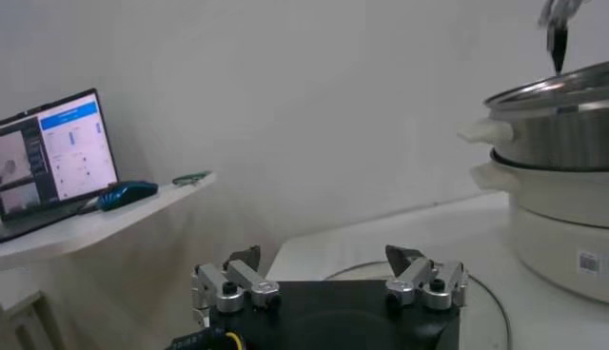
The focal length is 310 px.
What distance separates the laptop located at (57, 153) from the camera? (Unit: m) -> about 0.776 metres
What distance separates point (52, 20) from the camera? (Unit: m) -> about 0.809 metres
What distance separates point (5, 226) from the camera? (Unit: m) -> about 0.670 metres
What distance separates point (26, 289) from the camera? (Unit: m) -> about 1.036 metres
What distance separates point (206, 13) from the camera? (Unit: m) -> about 0.723 metres
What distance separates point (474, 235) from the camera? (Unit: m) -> about 0.532 metres
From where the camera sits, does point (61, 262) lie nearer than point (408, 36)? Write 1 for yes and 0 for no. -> 0
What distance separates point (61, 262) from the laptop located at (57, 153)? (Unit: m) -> about 0.415 metres
